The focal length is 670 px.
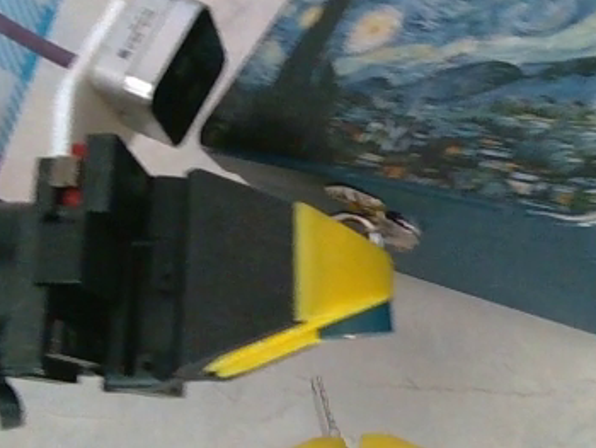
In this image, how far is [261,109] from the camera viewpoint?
248 mm

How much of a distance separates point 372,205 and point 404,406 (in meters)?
0.118

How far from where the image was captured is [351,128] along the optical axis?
213mm

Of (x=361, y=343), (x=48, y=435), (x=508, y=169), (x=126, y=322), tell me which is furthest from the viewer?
(x=48, y=435)

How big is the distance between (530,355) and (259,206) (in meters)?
0.130

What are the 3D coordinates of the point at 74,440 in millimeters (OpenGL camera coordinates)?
(-147, -142, -449)

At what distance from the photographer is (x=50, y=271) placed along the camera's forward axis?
0.571 ft

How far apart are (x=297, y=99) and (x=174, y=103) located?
0.043 m

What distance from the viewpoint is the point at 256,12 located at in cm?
45.5

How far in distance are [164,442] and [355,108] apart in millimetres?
254

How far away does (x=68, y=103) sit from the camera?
0.695 feet

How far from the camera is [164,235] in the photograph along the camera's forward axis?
0.202 m

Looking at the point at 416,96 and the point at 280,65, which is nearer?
the point at 416,96

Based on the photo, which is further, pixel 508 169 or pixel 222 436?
pixel 222 436

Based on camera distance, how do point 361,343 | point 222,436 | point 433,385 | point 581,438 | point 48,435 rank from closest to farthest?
point 581,438
point 433,385
point 361,343
point 222,436
point 48,435

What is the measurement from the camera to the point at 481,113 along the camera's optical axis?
0.610ft

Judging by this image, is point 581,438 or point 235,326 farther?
point 581,438

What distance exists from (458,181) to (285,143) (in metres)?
0.071

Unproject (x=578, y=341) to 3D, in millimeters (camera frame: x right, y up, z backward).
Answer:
(105, -44, -245)

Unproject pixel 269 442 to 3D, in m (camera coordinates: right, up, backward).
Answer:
(-0.014, -0.108, -0.334)

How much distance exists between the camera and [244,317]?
188 millimetres

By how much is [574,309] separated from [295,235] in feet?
0.315

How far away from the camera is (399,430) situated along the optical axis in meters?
0.286
